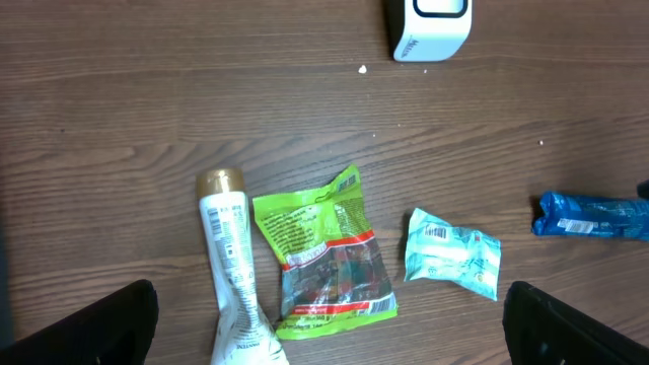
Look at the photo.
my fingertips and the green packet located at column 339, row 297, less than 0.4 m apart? yes
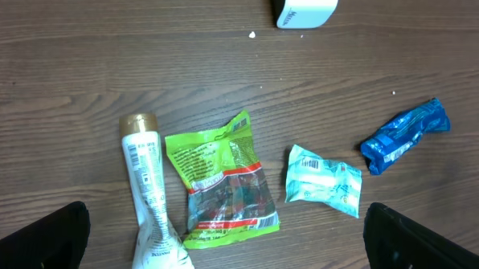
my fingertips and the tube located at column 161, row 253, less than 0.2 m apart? no
